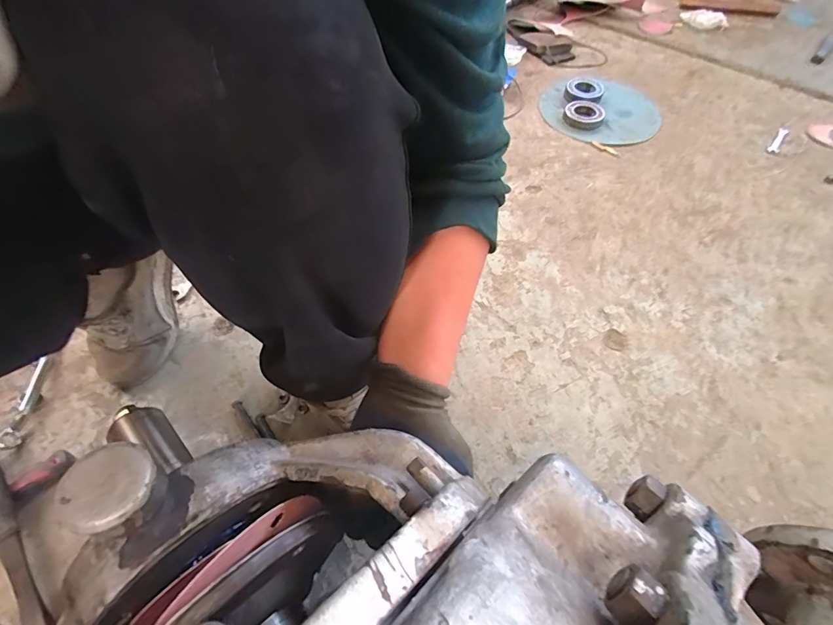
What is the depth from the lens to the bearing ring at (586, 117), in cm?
102.8
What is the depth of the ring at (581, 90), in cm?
108.5
